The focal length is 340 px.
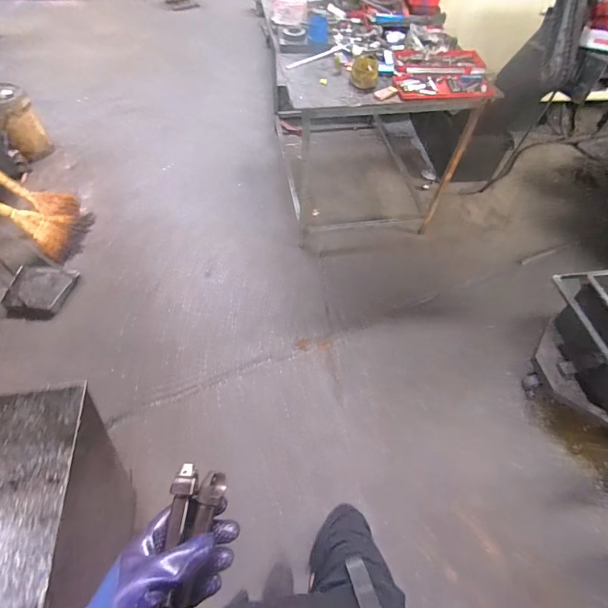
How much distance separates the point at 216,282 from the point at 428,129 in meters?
1.643

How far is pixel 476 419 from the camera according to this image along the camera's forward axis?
4.581 feet

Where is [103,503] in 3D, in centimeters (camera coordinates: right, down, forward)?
(-54.4, 54.0, 91.7)

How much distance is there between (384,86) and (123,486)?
65.63 inches

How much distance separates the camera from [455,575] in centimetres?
110.8

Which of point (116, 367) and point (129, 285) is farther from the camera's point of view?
point (129, 285)

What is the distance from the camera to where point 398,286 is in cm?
179.6

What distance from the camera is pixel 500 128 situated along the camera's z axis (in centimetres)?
178.4

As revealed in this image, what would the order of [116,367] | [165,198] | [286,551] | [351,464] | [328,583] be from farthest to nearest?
[165,198]
[116,367]
[351,464]
[286,551]
[328,583]

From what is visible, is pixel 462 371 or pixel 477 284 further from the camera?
pixel 477 284

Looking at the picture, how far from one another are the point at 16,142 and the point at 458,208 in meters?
2.485

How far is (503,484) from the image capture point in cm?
126.9

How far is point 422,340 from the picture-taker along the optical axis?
160.0cm

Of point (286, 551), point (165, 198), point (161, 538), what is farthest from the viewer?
point (165, 198)

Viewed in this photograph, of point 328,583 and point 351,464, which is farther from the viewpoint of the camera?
point 351,464

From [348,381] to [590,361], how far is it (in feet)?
2.936

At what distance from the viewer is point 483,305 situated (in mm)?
1718

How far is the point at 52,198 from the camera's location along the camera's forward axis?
1795mm

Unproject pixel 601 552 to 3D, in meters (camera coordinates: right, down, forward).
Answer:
(0.997, 0.834, 1.137)

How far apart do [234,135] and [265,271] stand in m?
1.184

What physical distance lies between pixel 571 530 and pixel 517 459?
25.2 centimetres

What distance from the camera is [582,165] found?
2076 millimetres

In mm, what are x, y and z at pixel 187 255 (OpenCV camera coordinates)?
(-619, -256, 1799)
